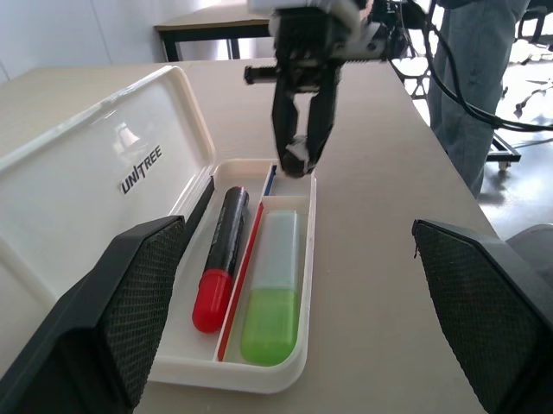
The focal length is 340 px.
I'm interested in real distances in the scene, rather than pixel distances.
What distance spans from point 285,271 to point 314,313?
2.8 centimetres

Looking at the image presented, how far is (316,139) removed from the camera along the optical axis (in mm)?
236

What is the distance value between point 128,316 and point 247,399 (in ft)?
0.33

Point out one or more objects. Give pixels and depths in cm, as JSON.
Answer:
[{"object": "pale green highlighter", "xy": [275, 289], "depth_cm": 17.9}, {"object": "red marker", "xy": [223, 254], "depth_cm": 19.8}]

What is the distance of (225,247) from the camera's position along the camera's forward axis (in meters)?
0.20

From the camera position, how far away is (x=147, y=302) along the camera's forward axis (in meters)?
0.07

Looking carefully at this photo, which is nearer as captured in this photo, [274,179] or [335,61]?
[335,61]

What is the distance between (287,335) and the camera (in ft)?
0.51

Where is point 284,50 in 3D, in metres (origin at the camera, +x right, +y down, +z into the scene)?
(0.006, -0.101, 0.217)

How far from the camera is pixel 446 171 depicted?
285mm

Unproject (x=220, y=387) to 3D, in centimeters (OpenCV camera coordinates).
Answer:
(-2.3, 7.5, 14.0)

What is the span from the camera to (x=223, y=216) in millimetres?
229

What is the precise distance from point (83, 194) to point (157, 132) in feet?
0.27

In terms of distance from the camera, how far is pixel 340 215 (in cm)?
24.1

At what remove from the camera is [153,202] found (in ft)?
0.69

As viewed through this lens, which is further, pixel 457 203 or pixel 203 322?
pixel 457 203

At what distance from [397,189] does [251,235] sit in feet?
0.40
